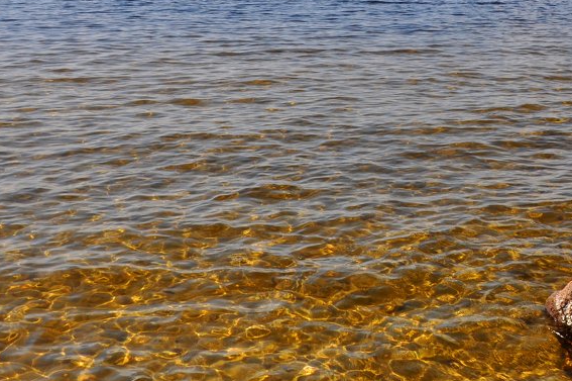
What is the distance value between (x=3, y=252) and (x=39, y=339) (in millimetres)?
2289

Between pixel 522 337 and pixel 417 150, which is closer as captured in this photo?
pixel 522 337

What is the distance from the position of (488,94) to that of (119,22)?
2053 centimetres

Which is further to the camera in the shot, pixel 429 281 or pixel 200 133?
pixel 200 133

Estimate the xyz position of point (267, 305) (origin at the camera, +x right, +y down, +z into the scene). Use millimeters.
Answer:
(-190, 1298, 8272)

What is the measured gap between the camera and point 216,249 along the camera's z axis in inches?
380

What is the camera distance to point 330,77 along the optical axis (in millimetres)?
20326

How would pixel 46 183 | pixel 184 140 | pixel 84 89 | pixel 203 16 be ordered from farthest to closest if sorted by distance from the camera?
1. pixel 203 16
2. pixel 84 89
3. pixel 184 140
4. pixel 46 183

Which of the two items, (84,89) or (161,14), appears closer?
(84,89)

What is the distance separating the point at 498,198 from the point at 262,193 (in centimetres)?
373

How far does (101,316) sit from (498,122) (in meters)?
10.1

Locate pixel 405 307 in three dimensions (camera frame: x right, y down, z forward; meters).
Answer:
(1.36, 1.33, 8.14)

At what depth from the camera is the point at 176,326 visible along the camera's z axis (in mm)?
7949

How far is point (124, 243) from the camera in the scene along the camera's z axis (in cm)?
985

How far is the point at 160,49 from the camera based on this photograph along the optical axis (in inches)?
990

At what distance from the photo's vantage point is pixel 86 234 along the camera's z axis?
33.3ft

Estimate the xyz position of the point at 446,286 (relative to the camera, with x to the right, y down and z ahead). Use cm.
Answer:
(193, 115, 857)

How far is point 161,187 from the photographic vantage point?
467 inches

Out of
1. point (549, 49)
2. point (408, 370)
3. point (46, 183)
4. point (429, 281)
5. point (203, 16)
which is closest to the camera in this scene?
point (408, 370)

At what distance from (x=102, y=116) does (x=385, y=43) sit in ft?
44.2

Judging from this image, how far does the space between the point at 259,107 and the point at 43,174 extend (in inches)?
225

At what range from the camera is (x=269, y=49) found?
25.3 meters

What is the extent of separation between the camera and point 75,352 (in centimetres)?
754
